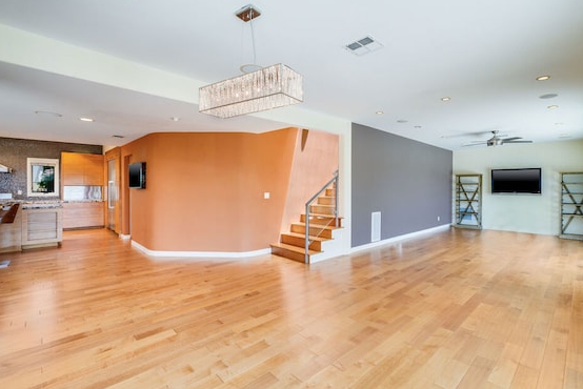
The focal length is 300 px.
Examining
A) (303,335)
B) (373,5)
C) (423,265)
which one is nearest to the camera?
(373,5)

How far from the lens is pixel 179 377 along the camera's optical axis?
2.27 metres

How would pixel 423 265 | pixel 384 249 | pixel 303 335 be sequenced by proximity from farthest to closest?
pixel 384 249 → pixel 423 265 → pixel 303 335

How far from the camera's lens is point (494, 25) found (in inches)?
93.5

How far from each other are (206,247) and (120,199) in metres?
3.89

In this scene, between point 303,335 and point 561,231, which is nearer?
point 303,335

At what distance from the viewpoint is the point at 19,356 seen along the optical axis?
2.62 metres

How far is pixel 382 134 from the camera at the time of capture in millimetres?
6951

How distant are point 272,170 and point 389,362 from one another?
14.5 feet

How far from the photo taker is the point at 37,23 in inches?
102

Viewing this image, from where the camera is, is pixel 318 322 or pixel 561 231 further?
pixel 561 231

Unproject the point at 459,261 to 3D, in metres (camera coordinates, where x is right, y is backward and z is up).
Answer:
(3.13, -5.39, -1.24)

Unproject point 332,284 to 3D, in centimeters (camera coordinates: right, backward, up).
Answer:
(59, -424, -128)

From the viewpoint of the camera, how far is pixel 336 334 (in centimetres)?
282

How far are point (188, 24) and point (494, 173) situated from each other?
9679 mm

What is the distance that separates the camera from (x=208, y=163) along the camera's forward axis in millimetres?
5911

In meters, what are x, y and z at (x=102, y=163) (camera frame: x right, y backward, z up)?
(-6.02, -9.90, 1.01)

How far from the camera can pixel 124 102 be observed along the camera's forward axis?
3.83 m

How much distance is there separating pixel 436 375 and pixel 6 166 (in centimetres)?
1043

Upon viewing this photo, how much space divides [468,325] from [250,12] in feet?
11.5

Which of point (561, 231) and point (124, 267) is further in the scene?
point (561, 231)

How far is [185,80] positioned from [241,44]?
48.6 inches

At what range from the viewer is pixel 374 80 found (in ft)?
12.0
